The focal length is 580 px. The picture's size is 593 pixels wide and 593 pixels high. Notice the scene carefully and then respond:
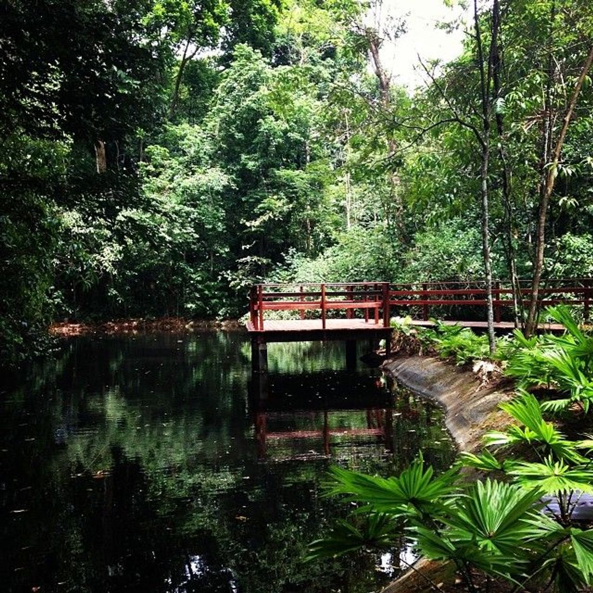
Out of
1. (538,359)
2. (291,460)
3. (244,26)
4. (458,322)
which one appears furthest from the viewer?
(244,26)

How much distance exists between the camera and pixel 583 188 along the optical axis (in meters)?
13.9

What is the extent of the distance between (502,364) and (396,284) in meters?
6.86

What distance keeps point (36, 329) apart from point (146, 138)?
1874cm

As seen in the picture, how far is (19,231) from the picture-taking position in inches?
271

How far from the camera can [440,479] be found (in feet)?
7.10

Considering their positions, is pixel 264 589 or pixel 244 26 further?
pixel 244 26

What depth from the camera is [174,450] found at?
711 centimetres

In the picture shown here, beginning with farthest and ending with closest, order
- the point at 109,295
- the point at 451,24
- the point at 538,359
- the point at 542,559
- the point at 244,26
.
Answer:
the point at 244,26
the point at 109,295
the point at 451,24
the point at 538,359
the point at 542,559

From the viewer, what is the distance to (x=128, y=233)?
623 cm

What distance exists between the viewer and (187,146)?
25.6 m

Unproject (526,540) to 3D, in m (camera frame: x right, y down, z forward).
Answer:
(0.89, 0.94, 2.24)

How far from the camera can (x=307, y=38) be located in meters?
29.4

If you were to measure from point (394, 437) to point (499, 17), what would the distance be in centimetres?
577

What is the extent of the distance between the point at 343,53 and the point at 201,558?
9.14 meters

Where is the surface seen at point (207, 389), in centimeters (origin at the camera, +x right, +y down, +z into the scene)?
(-175, 182, 1130)

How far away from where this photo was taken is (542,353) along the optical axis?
5465mm

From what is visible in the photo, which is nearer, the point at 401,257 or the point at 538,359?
the point at 538,359

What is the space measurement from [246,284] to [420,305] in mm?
11211

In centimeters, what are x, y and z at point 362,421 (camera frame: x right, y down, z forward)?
(95, 181, 837)

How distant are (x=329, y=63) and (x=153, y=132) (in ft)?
31.4

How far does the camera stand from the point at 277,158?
984 inches

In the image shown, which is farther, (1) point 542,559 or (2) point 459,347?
(2) point 459,347
